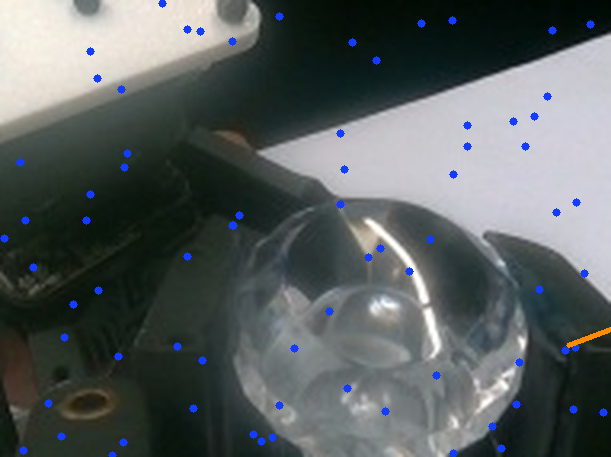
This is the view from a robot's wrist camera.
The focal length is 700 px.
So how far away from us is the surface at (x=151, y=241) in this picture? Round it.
About 6 in

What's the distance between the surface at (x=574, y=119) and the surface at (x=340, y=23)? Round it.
About 29 in

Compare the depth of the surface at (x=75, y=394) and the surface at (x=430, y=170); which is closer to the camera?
The surface at (x=75, y=394)

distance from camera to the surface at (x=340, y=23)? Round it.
About 45 in

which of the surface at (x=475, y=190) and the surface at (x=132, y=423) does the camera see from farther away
The surface at (x=475, y=190)

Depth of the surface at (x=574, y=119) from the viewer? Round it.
About 18 in

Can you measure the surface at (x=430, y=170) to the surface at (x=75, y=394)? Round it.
About 15 in

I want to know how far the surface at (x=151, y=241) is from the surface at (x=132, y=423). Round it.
About 4 in

